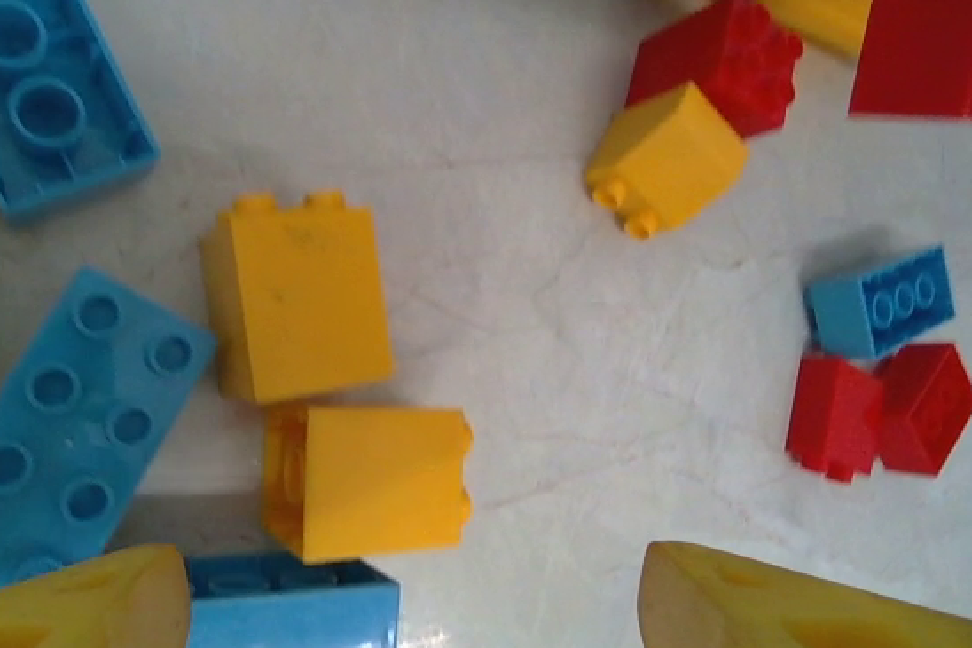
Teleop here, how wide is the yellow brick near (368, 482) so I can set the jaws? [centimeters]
Just about 3.2 cm.

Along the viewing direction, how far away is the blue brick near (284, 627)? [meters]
About 0.140 m.

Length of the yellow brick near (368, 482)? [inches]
Best guess, 1.9 in.

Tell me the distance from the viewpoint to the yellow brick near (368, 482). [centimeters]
Estimated at 15.0 cm.

